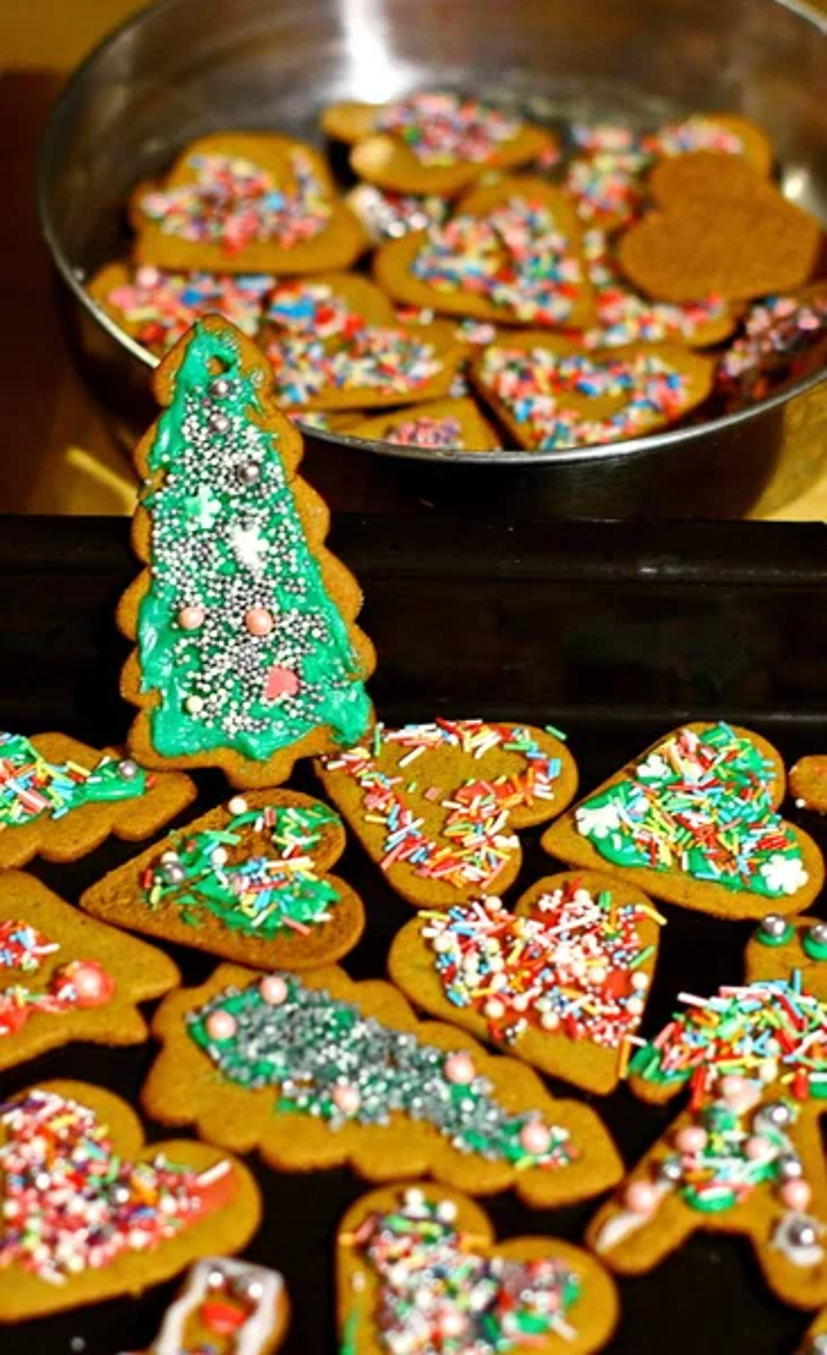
The christmas tree shaped cookie seen at (364, 1087) has a depth from the camera of fifty-nine centimetres.
From the viewpoint of this photo, the decorated cookie seen at (236, 579) is sixty-three centimetres away.
In terms of distance to the camera, between the spot at (620, 1080) and the spot at (509, 414) the larger belongs to the spot at (509, 414).
The estimated distance from the decorated cookie seen at (236, 579) to the christmas tree shaped cookie seen at (364, 1087) is twelve centimetres.
The Euclidean distance from the spot at (620, 1080) to the spot at (193, 974) measures nine centimetres.
Looking through the camera, the spot at (66, 1139) is about fifty-eight centimetres away.
